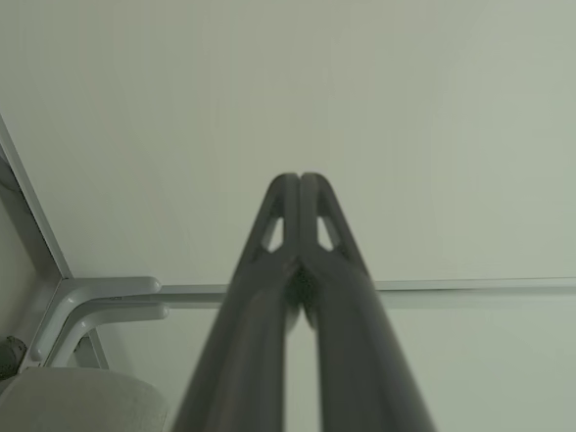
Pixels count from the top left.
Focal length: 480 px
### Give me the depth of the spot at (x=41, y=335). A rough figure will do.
0.88 m

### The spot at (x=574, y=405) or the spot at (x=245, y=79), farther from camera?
the spot at (x=574, y=405)

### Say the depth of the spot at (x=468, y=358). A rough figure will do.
0.98 m

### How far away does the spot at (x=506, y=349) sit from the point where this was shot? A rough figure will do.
0.96 m

